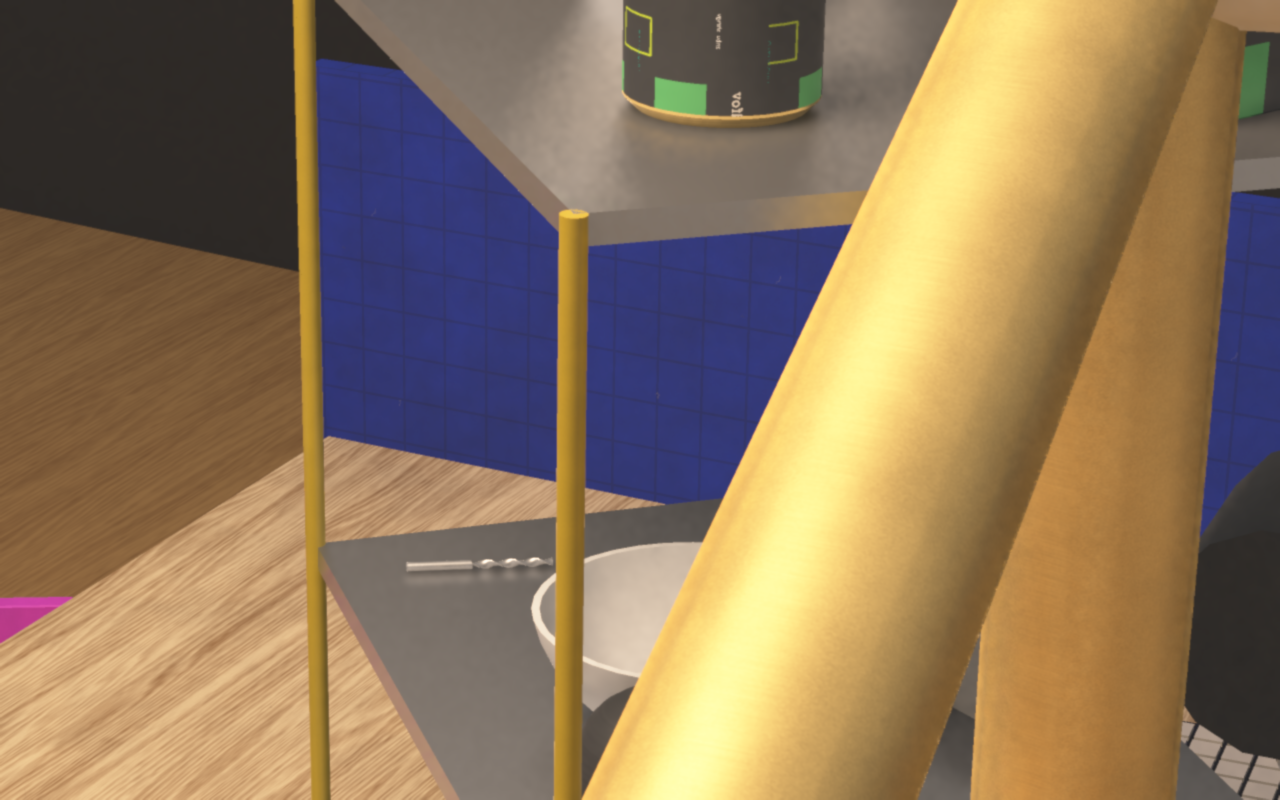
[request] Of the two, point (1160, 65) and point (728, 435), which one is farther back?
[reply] Point (728, 435).
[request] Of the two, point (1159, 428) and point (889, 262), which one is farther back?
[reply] Point (1159, 428).
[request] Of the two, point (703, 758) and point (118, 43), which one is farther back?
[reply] Point (118, 43).
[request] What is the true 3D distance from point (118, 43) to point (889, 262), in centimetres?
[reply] 422.3 centimetres.
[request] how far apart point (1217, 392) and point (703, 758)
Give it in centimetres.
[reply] 133.7 centimetres.
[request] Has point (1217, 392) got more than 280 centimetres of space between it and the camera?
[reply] Nope.
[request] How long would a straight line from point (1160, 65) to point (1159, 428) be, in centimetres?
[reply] 14.7 centimetres.
